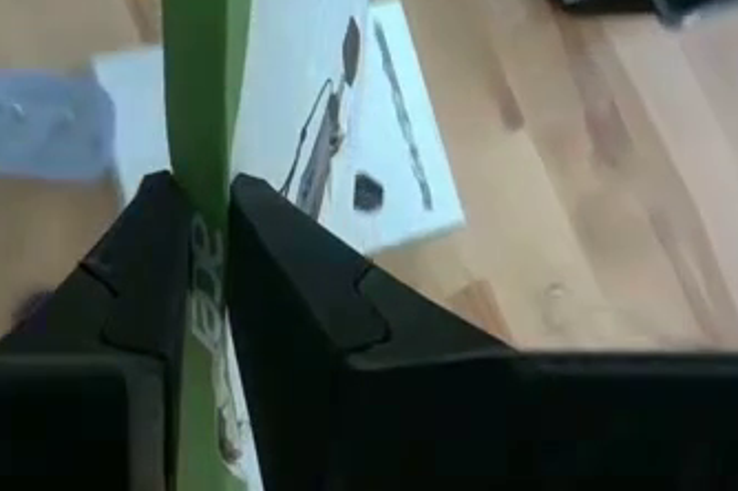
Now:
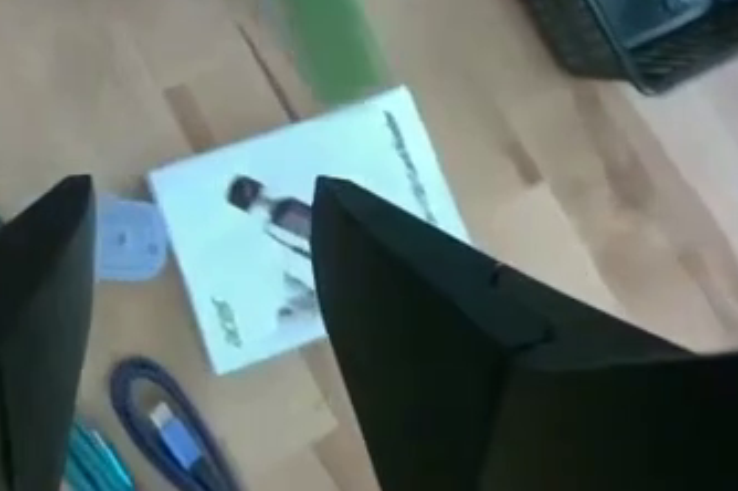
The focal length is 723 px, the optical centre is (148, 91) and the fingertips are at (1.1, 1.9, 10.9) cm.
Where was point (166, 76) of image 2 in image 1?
out of view
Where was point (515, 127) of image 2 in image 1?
[503, 67]
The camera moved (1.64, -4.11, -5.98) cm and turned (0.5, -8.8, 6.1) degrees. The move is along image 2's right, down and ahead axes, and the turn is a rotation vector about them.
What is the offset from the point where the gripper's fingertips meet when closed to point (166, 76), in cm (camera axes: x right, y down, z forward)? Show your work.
Match in image 1: out of view, so can't triangulate
Depth by eye ≈ 31.3 cm
Right of the camera = (x - centre x) · depth / focal length = (166 - 148) · 31.3 / 723 = 0.8 cm
Down from the camera = (y - centre y) · depth / focal length = (76 - 91) · 31.3 / 723 = -0.6 cm
Offset = (right, down, depth) - fingertips = (0.8, -0.6, 31.3) - (1.1, 1.9, 10.9) = (-0.3, -2.5, 20.4) cm
Would closing now pinch that exact spot? no
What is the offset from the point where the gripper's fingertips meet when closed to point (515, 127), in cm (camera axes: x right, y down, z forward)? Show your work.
Match in image 1: (503, 67)
Lens distortion: small
With the camera's turn undone = (503, 67) rotated by (-0.5, 8.8, -6.1) degrees = (648, 24)
Shift in x = 648 - 515 = 133 px
Pixels from centre = 648 - 148 = 500 px
Depth = (focal length · move right - pixels from centre · move ahead) / shift = (723 · 1.64 - 500 · (-5.98)) / 133 = (1185.72 - (-2990)) / 133 = 4175.72 / 133 = 31.4 cm
Right of the camera ≈ 16.1 cm
Down from the camera ≈ 1.6 cm
Offset = (right, down, depth) - fingertips = (16.1, 1.6, 31.4) - (1.1, 1.9, 10.9) = (15.0, -0.3, 20.5) cm
Would closing now pinch that exact spot? no
